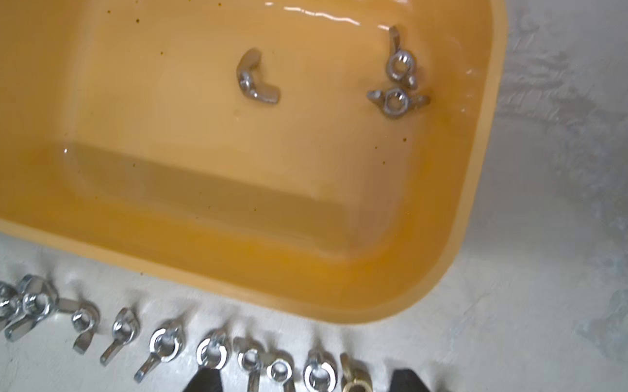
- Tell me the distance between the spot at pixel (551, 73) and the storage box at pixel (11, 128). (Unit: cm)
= 30.9
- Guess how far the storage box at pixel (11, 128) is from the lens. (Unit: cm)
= 17.7
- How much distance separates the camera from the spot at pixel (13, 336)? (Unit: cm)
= 19.7
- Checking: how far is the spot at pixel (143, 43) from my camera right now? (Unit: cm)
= 21.2
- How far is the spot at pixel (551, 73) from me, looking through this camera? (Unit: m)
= 0.199
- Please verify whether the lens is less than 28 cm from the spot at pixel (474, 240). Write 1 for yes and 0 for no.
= 1
